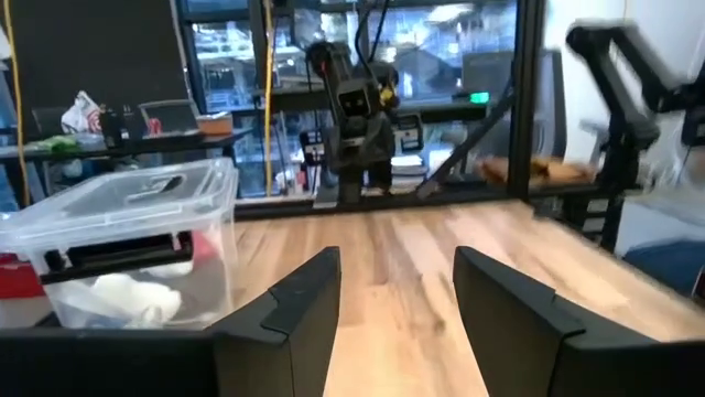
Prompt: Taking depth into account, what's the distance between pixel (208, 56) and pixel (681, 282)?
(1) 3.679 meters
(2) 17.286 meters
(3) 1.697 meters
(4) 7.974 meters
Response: 1

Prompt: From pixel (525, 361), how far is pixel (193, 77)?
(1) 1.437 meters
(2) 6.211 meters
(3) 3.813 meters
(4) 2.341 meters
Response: 3

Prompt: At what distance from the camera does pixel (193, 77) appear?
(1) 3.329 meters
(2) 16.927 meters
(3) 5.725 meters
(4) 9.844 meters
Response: 1

